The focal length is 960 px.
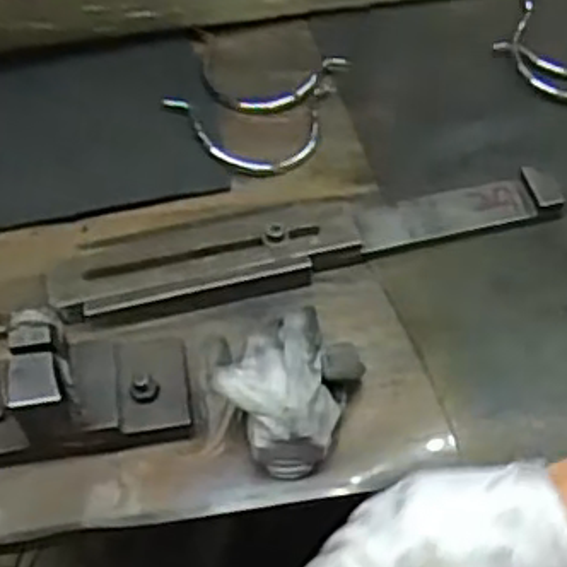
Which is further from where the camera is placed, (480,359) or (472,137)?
(472,137)

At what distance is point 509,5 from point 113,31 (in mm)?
335

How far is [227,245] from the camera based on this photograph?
25.85 inches

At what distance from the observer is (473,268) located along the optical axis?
65.6 cm

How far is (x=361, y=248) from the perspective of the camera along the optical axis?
0.65 metres

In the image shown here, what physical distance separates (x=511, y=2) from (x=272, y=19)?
20.7cm

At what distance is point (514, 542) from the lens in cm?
38.2

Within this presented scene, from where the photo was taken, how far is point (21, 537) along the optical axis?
1.834 feet

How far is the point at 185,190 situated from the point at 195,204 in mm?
17

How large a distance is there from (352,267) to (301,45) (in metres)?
0.24

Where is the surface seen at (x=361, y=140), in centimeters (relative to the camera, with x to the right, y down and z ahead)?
(6.1, -11.0, 74.1)

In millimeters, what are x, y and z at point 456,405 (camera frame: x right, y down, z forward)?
(110, 78, 598)

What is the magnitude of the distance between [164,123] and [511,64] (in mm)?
292

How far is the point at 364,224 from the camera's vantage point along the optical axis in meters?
0.67

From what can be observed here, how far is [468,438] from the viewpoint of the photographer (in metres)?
0.59

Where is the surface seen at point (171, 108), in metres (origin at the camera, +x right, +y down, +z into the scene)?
(-0.081, -0.130, 0.733)

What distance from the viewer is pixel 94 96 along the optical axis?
0.73 m

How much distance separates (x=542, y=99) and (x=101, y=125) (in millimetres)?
346

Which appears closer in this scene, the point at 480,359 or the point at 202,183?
the point at 480,359

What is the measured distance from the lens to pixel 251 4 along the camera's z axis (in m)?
0.81
